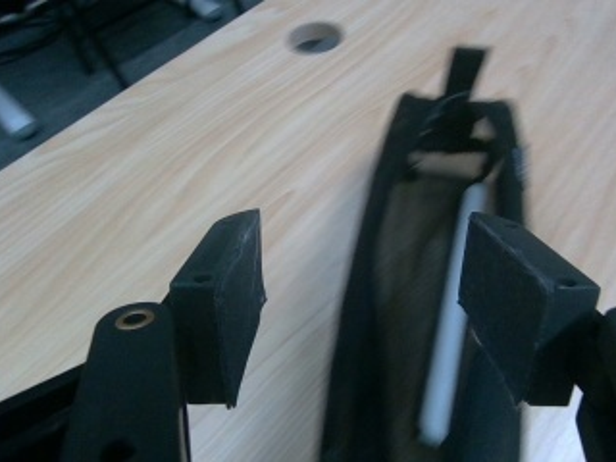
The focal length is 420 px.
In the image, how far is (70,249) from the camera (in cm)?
27.3

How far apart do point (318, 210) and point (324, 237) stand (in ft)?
0.07

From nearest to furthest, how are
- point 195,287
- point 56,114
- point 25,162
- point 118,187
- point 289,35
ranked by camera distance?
1. point 195,287
2. point 118,187
3. point 25,162
4. point 289,35
5. point 56,114

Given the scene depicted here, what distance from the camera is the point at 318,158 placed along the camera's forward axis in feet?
0.95

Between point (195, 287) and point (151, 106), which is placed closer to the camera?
point (195, 287)

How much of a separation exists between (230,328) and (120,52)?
5.522ft

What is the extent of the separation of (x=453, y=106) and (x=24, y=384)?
0.896ft

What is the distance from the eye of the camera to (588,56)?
0.32 meters

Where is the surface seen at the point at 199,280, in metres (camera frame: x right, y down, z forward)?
(-0.020, 0.009, 0.076)

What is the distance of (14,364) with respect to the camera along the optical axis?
234 mm

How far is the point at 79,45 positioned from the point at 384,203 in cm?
159.9

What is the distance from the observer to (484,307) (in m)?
0.09

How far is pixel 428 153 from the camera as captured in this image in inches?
9.95

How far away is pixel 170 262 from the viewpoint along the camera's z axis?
258mm

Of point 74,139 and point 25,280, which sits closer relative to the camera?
point 25,280

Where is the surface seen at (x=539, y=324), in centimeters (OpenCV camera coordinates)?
(4.1, 1.6, 7.2)

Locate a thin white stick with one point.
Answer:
(453, 308)

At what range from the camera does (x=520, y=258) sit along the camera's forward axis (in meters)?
0.08
